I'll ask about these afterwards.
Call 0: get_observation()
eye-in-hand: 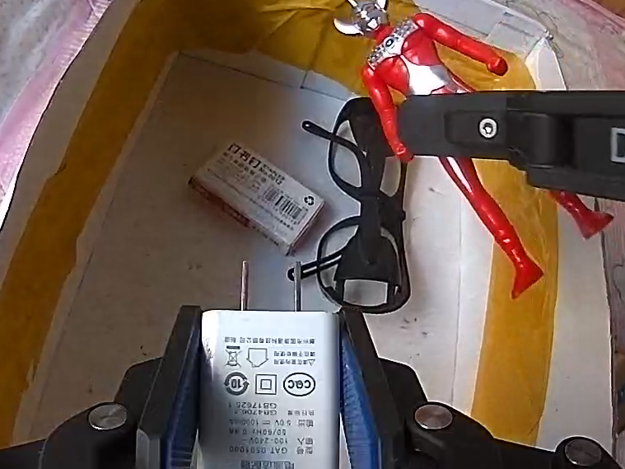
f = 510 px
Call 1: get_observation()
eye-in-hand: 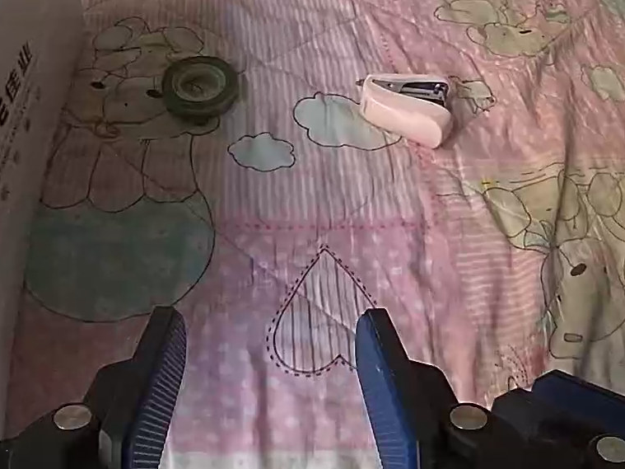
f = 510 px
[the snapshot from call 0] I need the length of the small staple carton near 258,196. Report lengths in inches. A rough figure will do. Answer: 3 inches
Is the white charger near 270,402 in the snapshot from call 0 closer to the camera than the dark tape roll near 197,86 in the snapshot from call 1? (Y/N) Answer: Y
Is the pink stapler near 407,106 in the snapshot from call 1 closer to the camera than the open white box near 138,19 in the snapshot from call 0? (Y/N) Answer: N
